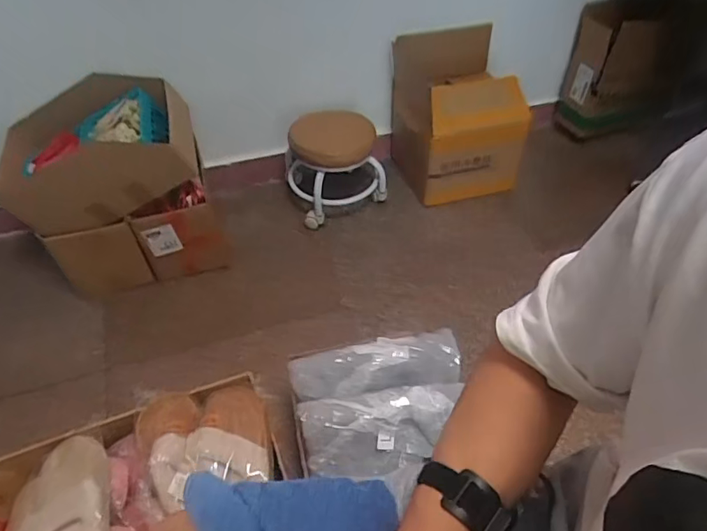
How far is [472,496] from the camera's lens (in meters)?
0.38

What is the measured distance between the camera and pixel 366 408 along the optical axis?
934 millimetres

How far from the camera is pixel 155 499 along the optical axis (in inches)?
32.63

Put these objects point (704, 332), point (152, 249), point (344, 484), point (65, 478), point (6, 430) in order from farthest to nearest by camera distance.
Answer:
point (152, 249) → point (6, 430) → point (65, 478) → point (344, 484) → point (704, 332)

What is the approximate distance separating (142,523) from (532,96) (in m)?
1.93

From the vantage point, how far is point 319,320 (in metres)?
1.39

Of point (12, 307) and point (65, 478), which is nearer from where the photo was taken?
point (65, 478)

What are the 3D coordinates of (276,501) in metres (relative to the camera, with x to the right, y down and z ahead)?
(-0.060, 0.184, 0.392)

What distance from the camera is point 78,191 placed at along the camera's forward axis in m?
1.32

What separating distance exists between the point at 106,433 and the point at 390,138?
1504 mm

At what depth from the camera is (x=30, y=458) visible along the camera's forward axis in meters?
0.97

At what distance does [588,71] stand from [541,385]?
164.7 cm

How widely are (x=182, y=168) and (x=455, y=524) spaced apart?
1214 millimetres

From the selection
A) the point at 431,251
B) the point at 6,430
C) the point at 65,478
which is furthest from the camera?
the point at 431,251

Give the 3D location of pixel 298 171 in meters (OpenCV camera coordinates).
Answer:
(-0.205, -0.350, 1.940)

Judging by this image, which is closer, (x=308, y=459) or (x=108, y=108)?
(x=308, y=459)

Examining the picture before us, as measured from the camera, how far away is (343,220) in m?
1.76

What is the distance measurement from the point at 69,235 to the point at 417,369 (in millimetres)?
987

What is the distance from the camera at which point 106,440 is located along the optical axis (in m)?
0.97

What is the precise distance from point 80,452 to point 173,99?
38.03 inches

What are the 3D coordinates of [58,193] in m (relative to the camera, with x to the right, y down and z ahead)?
(-0.737, -0.177, 1.319)

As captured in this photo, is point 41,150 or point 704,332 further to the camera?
point 41,150

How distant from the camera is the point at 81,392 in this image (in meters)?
1.27
